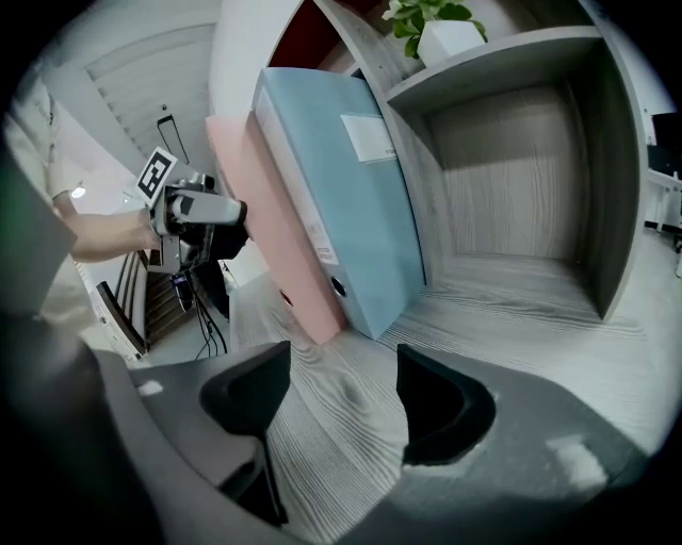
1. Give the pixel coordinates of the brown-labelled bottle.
Not in frame
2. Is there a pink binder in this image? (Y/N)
Y
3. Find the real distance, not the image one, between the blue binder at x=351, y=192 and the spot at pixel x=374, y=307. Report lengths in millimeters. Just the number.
129
